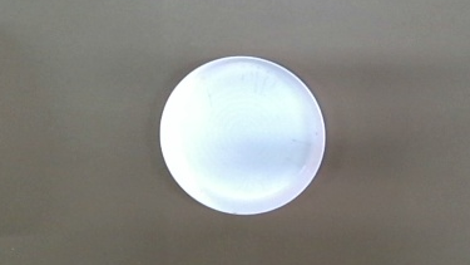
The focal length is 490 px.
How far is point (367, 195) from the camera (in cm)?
57.9
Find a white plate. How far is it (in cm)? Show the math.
Position in the image: (242, 124)
Endpoints: (161, 135), (323, 135)
Size in the image = 323 - 161 = 162 px
True size ≈ 18.4 cm
Distance = focal length × true size / size in the image = 490 × 18.4 / 162 = 55.7 cm
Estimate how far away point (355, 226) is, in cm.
58.8
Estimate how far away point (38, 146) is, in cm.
56.5
